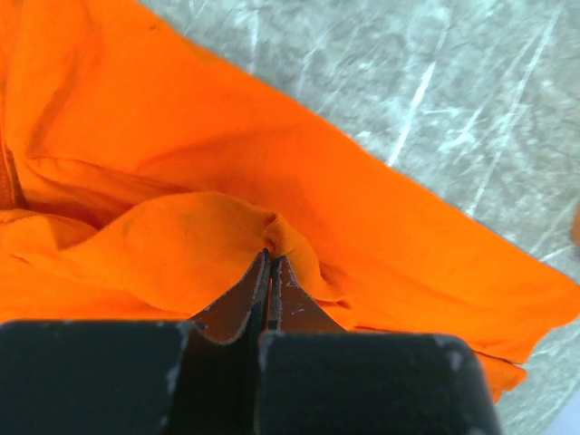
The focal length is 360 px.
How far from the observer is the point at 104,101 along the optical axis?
0.547ft

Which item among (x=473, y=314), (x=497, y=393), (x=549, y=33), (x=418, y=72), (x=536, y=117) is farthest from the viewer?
(x=497, y=393)

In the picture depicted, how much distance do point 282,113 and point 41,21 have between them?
0.119 meters

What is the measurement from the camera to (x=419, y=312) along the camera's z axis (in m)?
0.340

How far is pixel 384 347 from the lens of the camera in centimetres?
3.3

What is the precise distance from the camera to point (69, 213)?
182mm

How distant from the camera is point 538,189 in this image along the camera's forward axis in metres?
0.347

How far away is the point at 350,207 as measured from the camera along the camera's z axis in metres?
0.259

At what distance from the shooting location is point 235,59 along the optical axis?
0.196 metres

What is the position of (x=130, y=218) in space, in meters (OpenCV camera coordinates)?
(-0.079, 0.000, 0.175)

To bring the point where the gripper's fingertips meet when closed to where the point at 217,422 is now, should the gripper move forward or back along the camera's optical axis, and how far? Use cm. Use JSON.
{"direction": "back", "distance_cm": 9.5}

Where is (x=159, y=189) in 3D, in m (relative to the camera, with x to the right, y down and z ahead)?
(-0.072, -0.017, 0.197)

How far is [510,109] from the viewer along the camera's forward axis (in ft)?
0.948

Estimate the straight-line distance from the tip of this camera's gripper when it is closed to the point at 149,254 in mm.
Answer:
70

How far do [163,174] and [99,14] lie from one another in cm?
7.9

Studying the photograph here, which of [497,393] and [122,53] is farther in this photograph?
[497,393]

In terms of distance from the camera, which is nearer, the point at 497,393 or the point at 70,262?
the point at 70,262

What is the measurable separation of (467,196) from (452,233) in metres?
0.035

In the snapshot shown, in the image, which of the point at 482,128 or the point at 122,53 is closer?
the point at 122,53

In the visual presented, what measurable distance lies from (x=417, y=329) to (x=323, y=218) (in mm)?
174

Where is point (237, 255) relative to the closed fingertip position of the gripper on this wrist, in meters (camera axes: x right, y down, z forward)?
(-0.021, 0.001, 0.038)

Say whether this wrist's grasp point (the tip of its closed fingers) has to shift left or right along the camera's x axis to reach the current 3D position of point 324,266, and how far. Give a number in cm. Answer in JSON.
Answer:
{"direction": "right", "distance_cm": 3.4}

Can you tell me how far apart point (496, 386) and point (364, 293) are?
304mm

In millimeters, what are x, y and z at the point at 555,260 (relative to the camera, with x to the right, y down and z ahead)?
(315, 48, 414)

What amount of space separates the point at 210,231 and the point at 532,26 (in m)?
0.281

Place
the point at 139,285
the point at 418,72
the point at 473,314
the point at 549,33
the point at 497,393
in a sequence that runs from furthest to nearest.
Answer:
the point at 497,393
the point at 473,314
the point at 549,33
the point at 418,72
the point at 139,285

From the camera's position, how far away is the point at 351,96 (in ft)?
0.760
